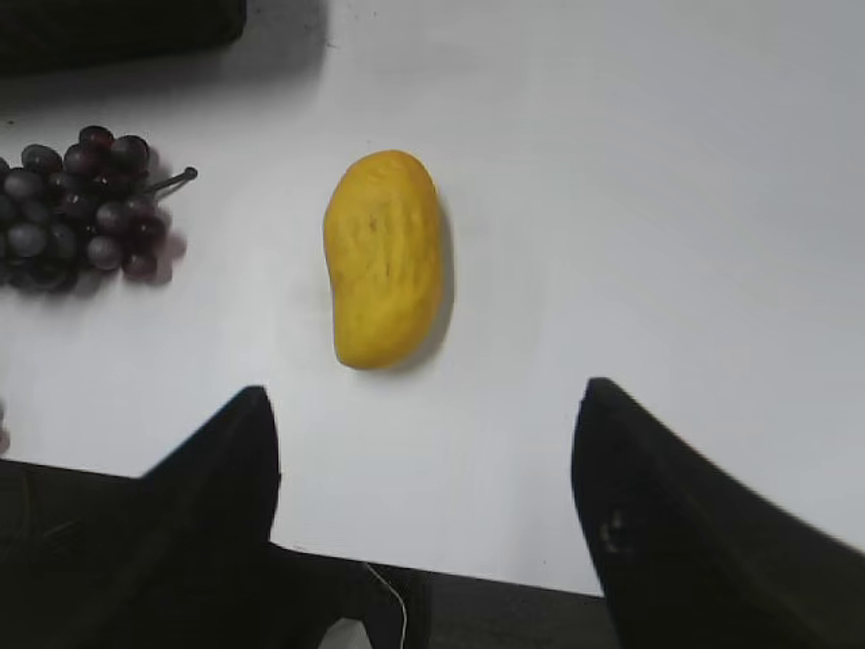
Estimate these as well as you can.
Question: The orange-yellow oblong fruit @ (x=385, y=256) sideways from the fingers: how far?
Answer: left: 0.017 m

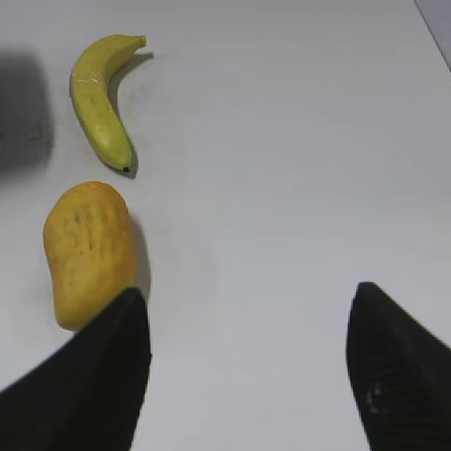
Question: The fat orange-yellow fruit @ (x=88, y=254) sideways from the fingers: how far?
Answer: left: 0.106 m

